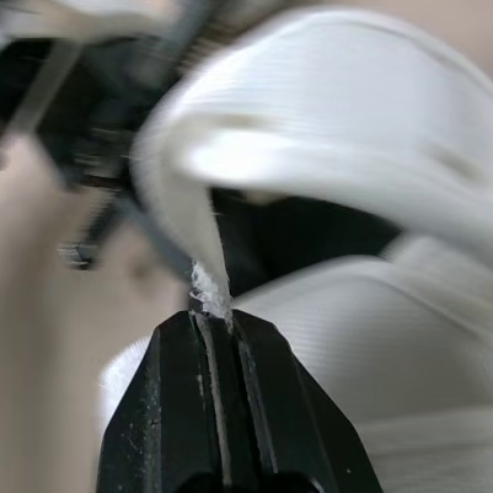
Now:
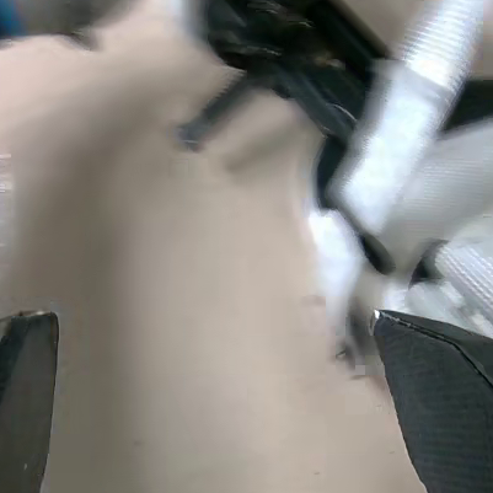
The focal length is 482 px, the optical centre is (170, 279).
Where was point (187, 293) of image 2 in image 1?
[102, 424]
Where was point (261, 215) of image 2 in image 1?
hidden
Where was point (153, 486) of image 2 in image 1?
out of view
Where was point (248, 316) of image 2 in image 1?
hidden
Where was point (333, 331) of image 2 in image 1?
hidden
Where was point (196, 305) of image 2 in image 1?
hidden
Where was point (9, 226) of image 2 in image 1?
out of view
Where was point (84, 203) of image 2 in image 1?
[25, 313]
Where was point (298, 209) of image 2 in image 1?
hidden
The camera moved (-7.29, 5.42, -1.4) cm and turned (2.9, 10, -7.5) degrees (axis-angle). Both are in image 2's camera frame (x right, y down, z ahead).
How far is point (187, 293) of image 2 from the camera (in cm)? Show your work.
Match in image 1: (102, 424)
Lens distortion: small
With the camera's turn undone = (102, 424) rotated by (-2.9, -10, 7.5) degrees = (-10, 442)
Shift in x = -10 − 187 = -197 px
Pixels from centre = -10 − 170 = -180 px
Depth = (focal length × move right − pixels from centre × move ahead) ÷ shift = (482 × (-7.29) − (-180) × (-1.4)) ÷ (-197) = (-3513.78 − 252) ÷ (-197) = -3765.78 ÷ (-197) = 19.1 cm
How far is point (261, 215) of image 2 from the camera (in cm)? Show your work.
Match in image 1: hidden, so can't triangulate
Depth by eye ≈ 19.5 cm
